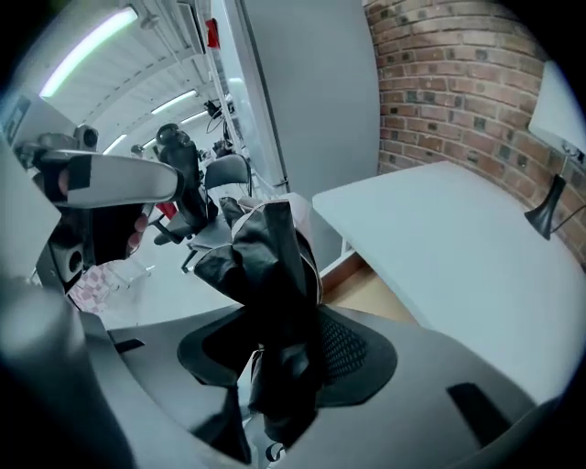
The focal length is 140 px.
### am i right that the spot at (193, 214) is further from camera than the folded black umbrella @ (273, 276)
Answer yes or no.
yes

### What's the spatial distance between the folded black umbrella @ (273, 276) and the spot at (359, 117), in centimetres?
65.5 cm

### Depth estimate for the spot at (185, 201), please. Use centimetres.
86.0 cm

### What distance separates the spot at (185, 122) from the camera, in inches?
121.2 in

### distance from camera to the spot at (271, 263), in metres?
0.080 m

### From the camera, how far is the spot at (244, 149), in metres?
0.809 m

